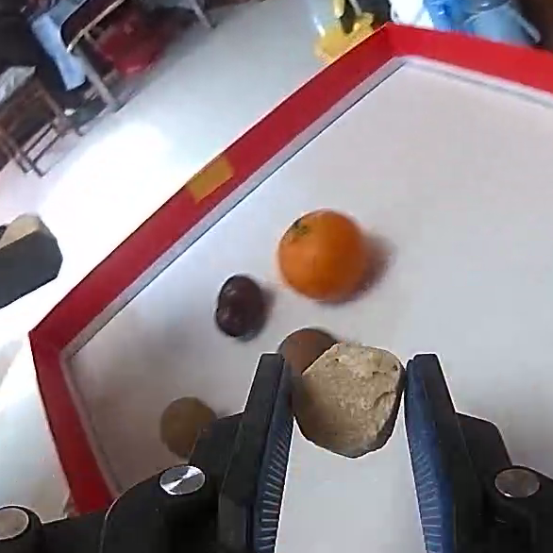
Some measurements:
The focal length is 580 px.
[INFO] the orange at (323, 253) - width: 3.4 cm
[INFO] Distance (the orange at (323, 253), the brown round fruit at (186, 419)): 7.8 cm
